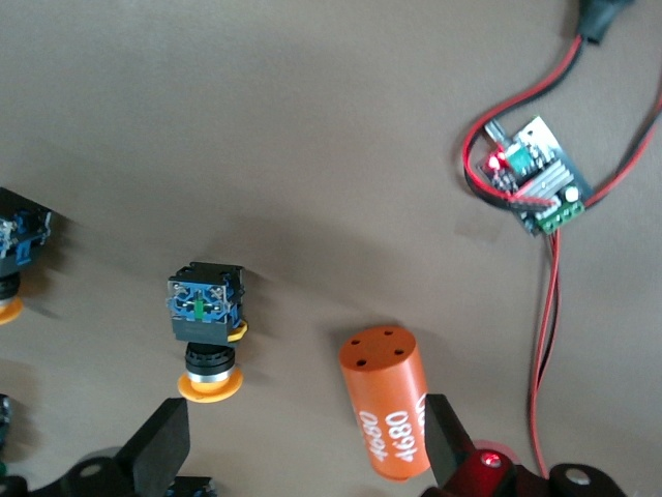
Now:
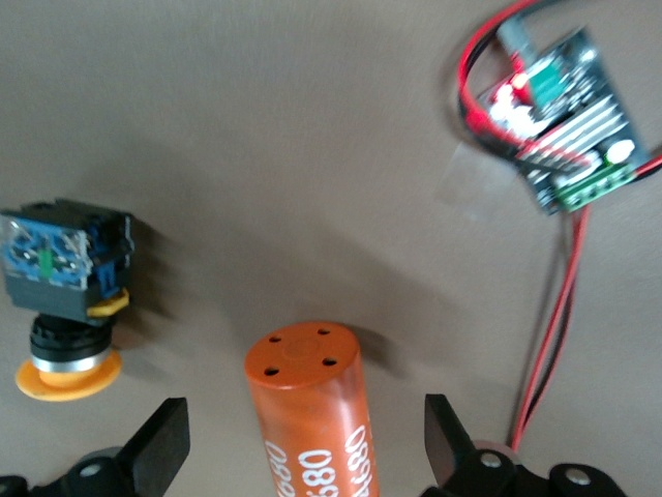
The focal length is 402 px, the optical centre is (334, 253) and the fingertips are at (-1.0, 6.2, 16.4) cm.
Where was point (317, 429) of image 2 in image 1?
[396, 398]
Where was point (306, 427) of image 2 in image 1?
[389, 397]
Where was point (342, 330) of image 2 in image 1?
[401, 330]
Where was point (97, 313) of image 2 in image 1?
[232, 338]
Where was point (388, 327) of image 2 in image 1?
[432, 324]
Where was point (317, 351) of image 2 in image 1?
[388, 346]
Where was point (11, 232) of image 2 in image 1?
[176, 291]
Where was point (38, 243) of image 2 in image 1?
[194, 296]
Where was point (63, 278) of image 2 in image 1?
[211, 317]
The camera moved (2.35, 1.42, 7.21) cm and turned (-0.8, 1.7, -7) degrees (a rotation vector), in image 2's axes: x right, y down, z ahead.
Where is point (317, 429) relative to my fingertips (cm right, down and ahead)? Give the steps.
In image 1: (396, 398)
Lens distortion: small
With the camera's turn undone = (396, 398) rotated by (0.8, -1.7, 7) degrees = (366, 397)
Shift in x = 366 - 317 = 49 px
Pixels from centre = 366 - 334 = 32 px
Depth = (focal length * move right - pixels from centre * move ahead) / shift = (402 * 2.35 - 32 * 7.21) / 49 = (944.7 - 230.72) / 49 = 713.98 / 49 = 14.6 cm
Right of the camera = (x - centre x) * depth / focal length = (317 - 334) * 14.6 / 402 = -0.6 cm
Down from the camera = (y - centre y) * depth / focal length = (429 - 253) * 14.6 / 402 = 6.4 cm
From the fingertips = (right, down, depth) - fingertips = (-0.6, 6.4, 14.6) - (-1.0, 6.2, 16.4) = (0.4, 0.2, -1.8) cm
If I closed now, would that point be between the fingertips? yes
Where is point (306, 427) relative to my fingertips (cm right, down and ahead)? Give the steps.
In image 1: (389, 397)
Lens distortion: small
With the camera's turn undone = (389, 397) rotated by (0.8, -1.7, 7) degrees = (359, 395)
Shift in x = 359 - 306 = 53 px
Pixels from centre = 359 - 334 = 25 px
Depth = (focal length * move right - pixels from centre * move ahead) / shift = (402 * 2.35 - 25 * 7.21) / 53 = (944.7 - 180.25) / 53 = 764.45 / 53 = 14.4 cm
Right of the camera = (x - centre x) * depth / focal length = (306 - 334) * 14.4 / 402 = -1.0 cm
Down from the camera = (y - centre y) * depth / focal length = (427 - 253) * 14.4 / 402 = 6.2 cm
From the fingertips = (right, down, depth) - fingertips = (-1.0, 6.2, 14.4) - (-1.0, 6.2, 16.4) = (0.0, 0.0, -2.0) cm
If I closed now, would that point be between the fingertips? yes
